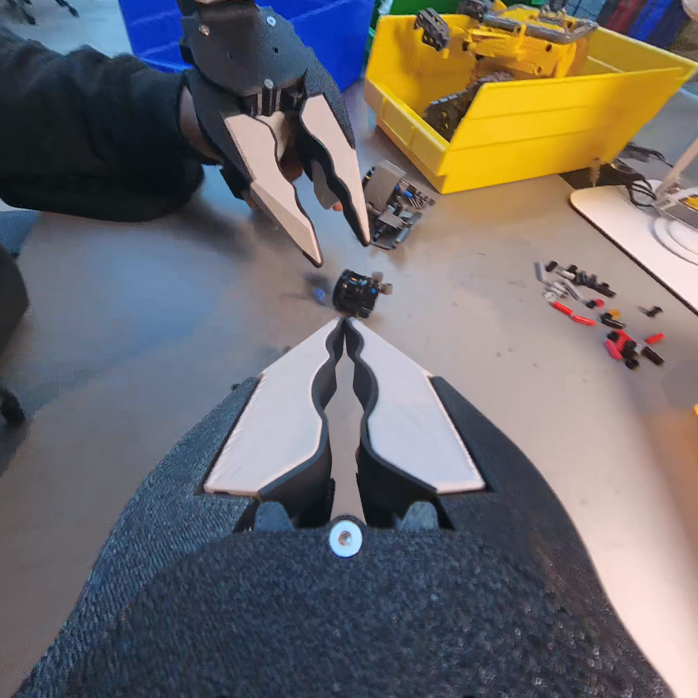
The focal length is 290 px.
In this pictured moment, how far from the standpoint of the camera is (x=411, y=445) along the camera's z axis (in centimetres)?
7.3

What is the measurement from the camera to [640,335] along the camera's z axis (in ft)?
0.793

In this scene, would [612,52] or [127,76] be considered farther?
[612,52]

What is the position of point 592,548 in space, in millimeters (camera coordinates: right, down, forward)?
(133, 109, 160)

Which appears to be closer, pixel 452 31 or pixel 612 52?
pixel 452 31

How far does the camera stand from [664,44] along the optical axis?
3009 millimetres

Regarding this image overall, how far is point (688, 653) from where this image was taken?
13.9 centimetres

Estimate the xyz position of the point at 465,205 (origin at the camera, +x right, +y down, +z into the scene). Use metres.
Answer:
(0.131, -0.161, 0.328)

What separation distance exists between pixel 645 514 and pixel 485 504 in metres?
0.191

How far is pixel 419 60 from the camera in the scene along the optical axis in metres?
0.380

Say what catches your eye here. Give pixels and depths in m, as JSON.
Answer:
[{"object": "yellow bin", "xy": [529, 124], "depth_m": 0.292}, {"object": "white board", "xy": [634, 234], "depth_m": 0.309}, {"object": "black assembly", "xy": [355, 293], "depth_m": 0.214}, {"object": "grey brick assembly", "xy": [393, 204], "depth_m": 0.296}]

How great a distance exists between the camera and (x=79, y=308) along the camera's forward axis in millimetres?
223

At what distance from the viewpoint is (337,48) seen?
409mm

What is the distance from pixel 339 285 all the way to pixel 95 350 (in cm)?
17.7

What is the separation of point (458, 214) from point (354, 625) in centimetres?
35.2

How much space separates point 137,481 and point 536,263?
0.357 metres

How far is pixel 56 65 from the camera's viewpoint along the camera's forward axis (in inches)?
9.17
